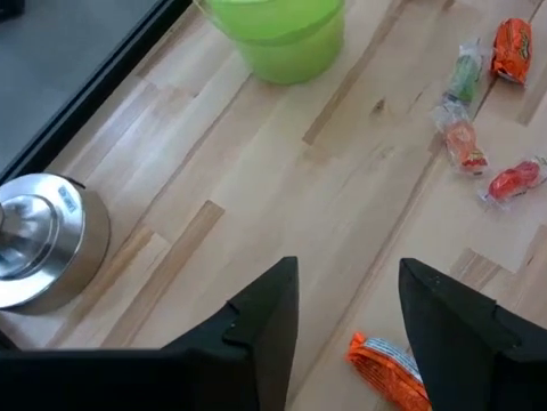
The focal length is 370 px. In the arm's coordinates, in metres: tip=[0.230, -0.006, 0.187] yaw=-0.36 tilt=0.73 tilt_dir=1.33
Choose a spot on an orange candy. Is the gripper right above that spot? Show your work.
Orange candy: pixel (388, 365)
Where the gripper would land: (356, 325)
Error right in the image ~ 0.022 m
Error up in the image ~ -0.030 m
Image right, in the arm's axes = (cos(yaw), sin(yaw)) = (cos(-0.36), sin(-0.36)) = (0.936, -0.352)
Image up, in the arm's axes = (-sin(yaw), cos(yaw)) = (0.352, 0.936)
Move = error right * image right + error up * image up = 0.022 * (0.936, -0.352) + (-0.030) * (0.352, 0.936) = (0.010, -0.036) m
New position = tip + move = (0.230, -0.006) + (0.010, -0.036) = (0.240, -0.042) m
Distance to move = sqrt(0.010**2 + (-0.036)**2) = 0.037 m
Lined up (within 0.02 m)? 0.037 >= 0.02, so no
